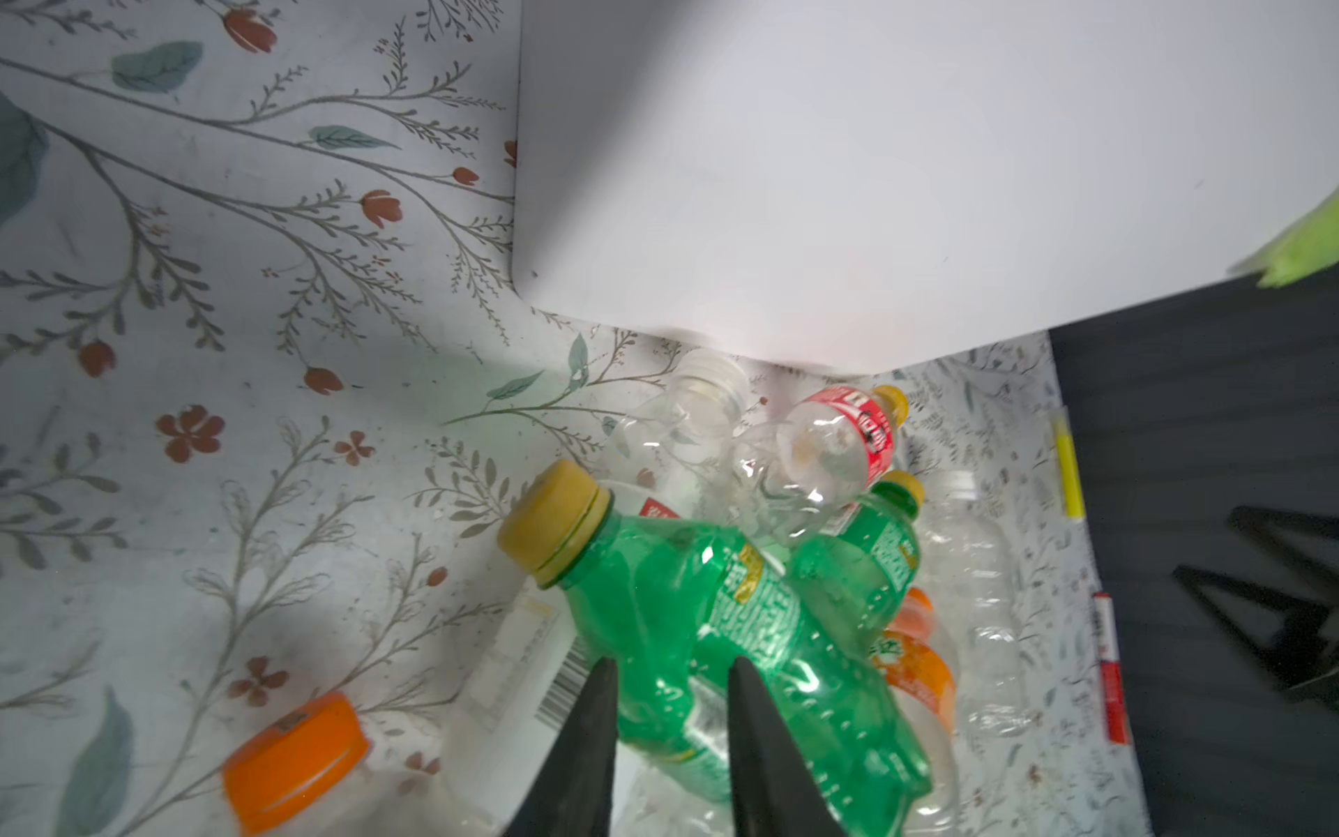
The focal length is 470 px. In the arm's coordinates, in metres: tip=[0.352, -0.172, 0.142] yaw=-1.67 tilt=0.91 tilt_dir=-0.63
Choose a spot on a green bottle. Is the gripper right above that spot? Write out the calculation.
Green bottle: pixel (681, 602)
Where the gripper would land: (544, 646)
Error right in the picture ≈ 0.019 m
Error up in the picture ≈ 0.014 m
Picture right, in the arm's axes = (cos(yaw), sin(yaw)) = (cos(-1.67), sin(-1.67)) = (-0.099, -0.995)
Picture up, in the arm's axes = (-sin(yaw), cos(yaw)) = (0.995, -0.099)
Move = error right × picture right + error up × picture up = 0.019 × (-0.099, -0.995) + 0.014 × (0.995, -0.099) = (0.012, -0.020) m
Target = tip + move = (0.352, -0.172) + (0.012, -0.020) = (0.364, -0.192) m
Length of the move = √(0.012² + (-0.020)²) = 0.023 m
Lined up (within 0.02 m)? 0.023 ≥ 0.02, so no
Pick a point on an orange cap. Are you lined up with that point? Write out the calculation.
Orange cap: pixel (309, 748)
Where the gripper would land: (544, 646)
Error right in the picture ≈ -0.058 m
Error up in the picture ≈ -0.022 m
Picture right, in the arm's axes = (cos(yaw), sin(yaw)) = (cos(-1.67), sin(-1.67)) = (-0.099, -0.995)
Picture up, in the arm's axes = (-sin(yaw), cos(yaw)) = (0.995, -0.099)
Move = error right × picture right + error up × picture up = -0.058 × (-0.099, -0.995) + (-0.022) × (0.995, -0.099) = (-0.016, 0.060) m
Target = tip + move = (0.352, -0.172) + (-0.016, 0.060) = (0.336, -0.112) m
Length of the move = √((-0.016)² + 0.060²) = 0.062 m
Lined up (within 0.02 m)? 0.062 ≥ 0.02, so no
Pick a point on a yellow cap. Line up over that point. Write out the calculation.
Yellow cap: pixel (551, 524)
Where the gripper would land: (544, 646)
Error right in the picture ≈ -0.013 m
Error up in the picture ≈ 0.032 m
Picture right, in the arm's axes = (cos(yaw), sin(yaw)) = (cos(-1.67), sin(-1.67)) = (-0.099, -0.995)
Picture up, in the arm's axes = (-sin(yaw), cos(yaw)) = (0.995, -0.099)
Move = error right × picture right + error up × picture up = -0.013 × (-0.099, -0.995) + 0.032 × (0.995, -0.099) = (0.033, 0.010) m
Target = tip + move = (0.352, -0.172) + (0.033, 0.010) = (0.385, -0.162) m
Length of the move = √(0.033² + 0.010²) = 0.034 m
Lined up to begin with (within 0.02 m)? 0.034 ≥ 0.02, so no
